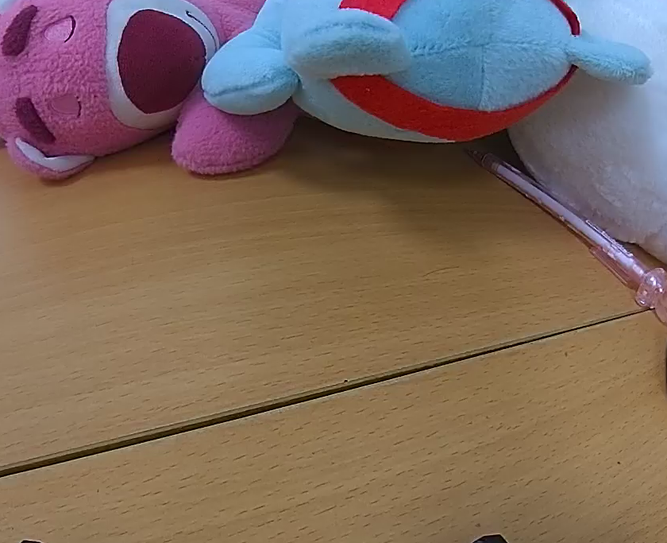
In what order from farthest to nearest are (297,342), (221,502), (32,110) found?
(32,110)
(297,342)
(221,502)

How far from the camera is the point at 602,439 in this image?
0.13m

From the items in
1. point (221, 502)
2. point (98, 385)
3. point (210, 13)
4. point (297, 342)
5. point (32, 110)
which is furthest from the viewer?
point (210, 13)

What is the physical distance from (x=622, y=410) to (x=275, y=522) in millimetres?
124

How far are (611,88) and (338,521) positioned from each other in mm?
181

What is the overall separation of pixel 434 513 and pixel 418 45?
134 millimetres

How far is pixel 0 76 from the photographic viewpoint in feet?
0.59

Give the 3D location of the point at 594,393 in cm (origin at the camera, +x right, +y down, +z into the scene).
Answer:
(9.2, 3.6, 14.9)

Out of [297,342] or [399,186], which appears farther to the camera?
[399,186]

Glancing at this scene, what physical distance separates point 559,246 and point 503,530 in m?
0.15

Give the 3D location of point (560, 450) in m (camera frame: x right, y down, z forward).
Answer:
(0.071, 0.049, 0.130)

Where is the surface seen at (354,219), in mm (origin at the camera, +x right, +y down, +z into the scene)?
(9, -22, 208)

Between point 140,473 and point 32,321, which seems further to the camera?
point 32,321

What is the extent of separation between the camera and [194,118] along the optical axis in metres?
0.22

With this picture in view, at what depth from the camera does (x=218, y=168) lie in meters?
0.23

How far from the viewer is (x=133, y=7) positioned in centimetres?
20.8

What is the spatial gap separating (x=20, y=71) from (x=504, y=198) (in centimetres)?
24.2

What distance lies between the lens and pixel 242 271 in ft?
0.57

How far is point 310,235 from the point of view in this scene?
0.643 feet

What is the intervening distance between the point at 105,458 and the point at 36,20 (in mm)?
205

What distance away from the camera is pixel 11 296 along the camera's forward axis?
0.16 metres

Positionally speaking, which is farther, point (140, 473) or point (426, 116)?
point (426, 116)

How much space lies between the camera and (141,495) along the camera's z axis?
10.5 centimetres
